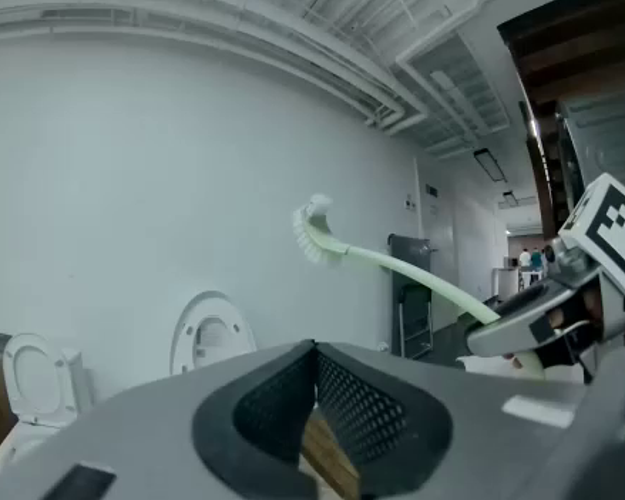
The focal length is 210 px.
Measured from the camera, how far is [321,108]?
5.247 ft

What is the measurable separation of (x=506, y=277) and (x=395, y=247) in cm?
430.0

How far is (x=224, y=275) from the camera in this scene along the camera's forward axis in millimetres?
1148

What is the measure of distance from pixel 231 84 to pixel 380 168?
1.481 metres

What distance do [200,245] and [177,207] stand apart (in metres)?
0.245

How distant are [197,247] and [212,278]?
192 millimetres

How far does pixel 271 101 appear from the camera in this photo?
4.448 ft

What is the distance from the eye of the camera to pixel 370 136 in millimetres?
1915

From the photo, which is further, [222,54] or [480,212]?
[480,212]

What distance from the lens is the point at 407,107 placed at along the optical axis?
5.515 feet

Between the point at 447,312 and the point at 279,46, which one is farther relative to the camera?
the point at 447,312

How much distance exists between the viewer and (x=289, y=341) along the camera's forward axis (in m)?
1.347

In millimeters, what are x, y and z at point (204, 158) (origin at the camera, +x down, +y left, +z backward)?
(-529, 632, -1106)

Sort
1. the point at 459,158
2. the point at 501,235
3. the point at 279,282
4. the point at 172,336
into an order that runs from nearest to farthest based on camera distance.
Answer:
the point at 172,336
the point at 279,282
the point at 459,158
the point at 501,235

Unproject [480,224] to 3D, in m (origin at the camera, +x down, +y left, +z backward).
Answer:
(-0.463, -3.302, -3.604)

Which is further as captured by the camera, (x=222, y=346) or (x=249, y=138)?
(x=249, y=138)

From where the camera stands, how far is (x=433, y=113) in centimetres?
176.3

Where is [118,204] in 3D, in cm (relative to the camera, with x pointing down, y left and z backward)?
(-22.3, 100.0, -86.4)

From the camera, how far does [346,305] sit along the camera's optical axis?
5.320 ft

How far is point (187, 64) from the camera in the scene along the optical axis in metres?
1.022

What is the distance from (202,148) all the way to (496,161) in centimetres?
350.7

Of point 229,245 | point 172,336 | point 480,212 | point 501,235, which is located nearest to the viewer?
point 172,336

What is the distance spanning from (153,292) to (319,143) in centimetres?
151.4
